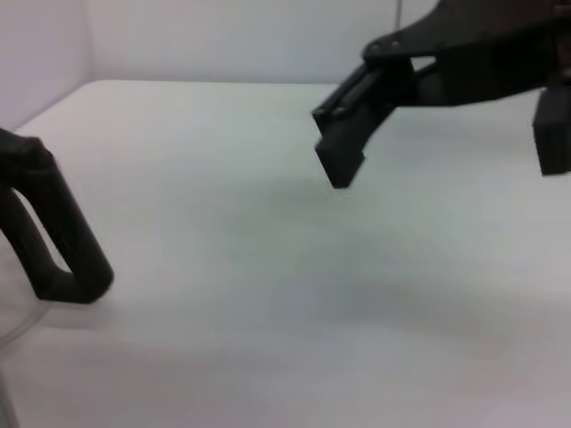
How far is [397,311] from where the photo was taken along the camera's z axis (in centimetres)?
30.4

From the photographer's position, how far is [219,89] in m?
0.66

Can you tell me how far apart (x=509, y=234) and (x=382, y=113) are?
191 millimetres

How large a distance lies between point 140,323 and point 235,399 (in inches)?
3.08

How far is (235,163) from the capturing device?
47.8 centimetres

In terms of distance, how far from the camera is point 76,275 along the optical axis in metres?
0.28

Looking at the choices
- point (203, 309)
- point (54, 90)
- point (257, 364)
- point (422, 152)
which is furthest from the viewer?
point (54, 90)

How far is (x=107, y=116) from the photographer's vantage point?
0.59m

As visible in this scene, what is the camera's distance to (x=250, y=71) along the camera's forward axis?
0.70 metres

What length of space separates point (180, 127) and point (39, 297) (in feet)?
0.98

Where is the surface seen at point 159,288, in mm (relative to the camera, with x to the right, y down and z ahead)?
(-73, 43, 330)

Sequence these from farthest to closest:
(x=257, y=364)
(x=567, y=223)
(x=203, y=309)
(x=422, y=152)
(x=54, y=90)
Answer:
(x=54, y=90) → (x=422, y=152) → (x=567, y=223) → (x=203, y=309) → (x=257, y=364)

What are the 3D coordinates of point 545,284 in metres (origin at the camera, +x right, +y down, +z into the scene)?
(0.155, 0.039, 0.320)

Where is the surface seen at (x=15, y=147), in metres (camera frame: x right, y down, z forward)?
(-0.121, -0.032, 0.252)

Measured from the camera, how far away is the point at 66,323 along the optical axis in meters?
0.31

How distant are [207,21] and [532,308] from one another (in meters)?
0.52

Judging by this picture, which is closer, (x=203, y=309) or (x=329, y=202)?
(x=203, y=309)

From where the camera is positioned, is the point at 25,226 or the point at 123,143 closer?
the point at 25,226

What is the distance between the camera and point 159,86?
2.219 ft

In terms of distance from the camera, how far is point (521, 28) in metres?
0.19

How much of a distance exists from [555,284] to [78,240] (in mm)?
267

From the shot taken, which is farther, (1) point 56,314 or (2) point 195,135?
(2) point 195,135

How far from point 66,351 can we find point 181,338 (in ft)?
0.20
